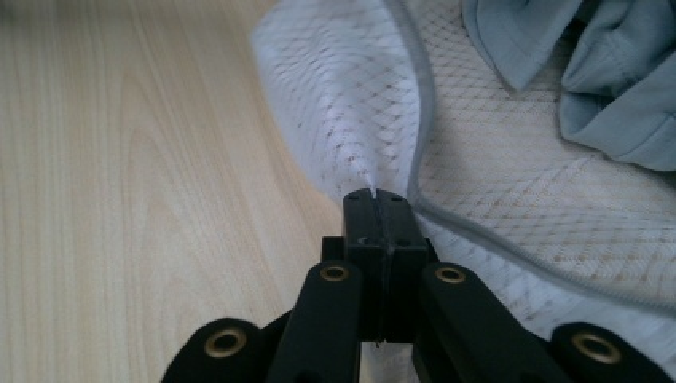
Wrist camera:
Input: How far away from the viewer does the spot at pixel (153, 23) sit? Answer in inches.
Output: Roughly 8.1in from the viewpoint.
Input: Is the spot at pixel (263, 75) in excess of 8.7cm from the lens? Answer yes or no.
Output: Yes
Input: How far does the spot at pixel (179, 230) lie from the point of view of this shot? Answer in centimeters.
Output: Looks like 14.5cm.
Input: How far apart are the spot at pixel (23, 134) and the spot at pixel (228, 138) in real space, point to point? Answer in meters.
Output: It comes to 0.107m.
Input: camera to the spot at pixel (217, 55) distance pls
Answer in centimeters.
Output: Somewhere near 18.9cm.
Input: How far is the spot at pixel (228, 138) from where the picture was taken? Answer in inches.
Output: 6.5in, roughly.
